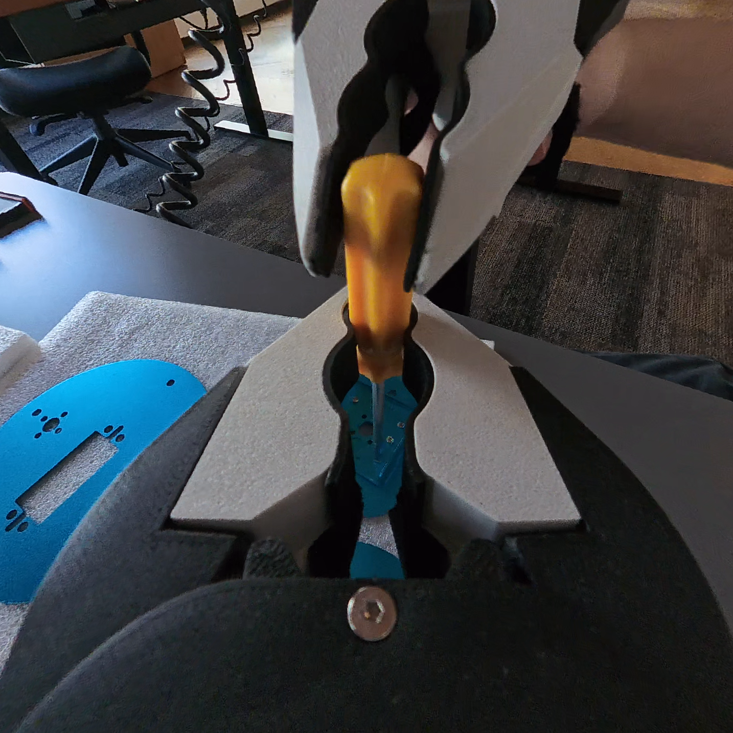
For the small blue drilled bracket at pixel <375, 435> and the white foam sheet at pixel <150, 340>, whose distance to the camera is larger? -> It's the white foam sheet.
What distance separates the white foam sheet at pixel <150, 340> from the small blue drilled bracket at pixel <375, 435>? -> Just about 6.6 inches.
From the camera's point of view, which is nearer: the point at <432, 352> or the point at <550, 515>? -> Going with the point at <550, 515>.
Which one is more distant from the lens: the point at <517, 271> or the point at <38, 146>? -> It's the point at <38, 146>.
How far does the point at <177, 378> sit from the point at <456, 347>? -> It's about 7.5 inches.
Find which of the point at <456, 347> and the point at <177, 378> lies farther from the camera. -> The point at <177, 378> sits farther back.
Need depth of the point at <338, 217> from the camera. -> Approximately 3.4 inches.
what is distance between the point at <338, 217> and the point at <432, 352> -> Straight line: 1.5 inches.
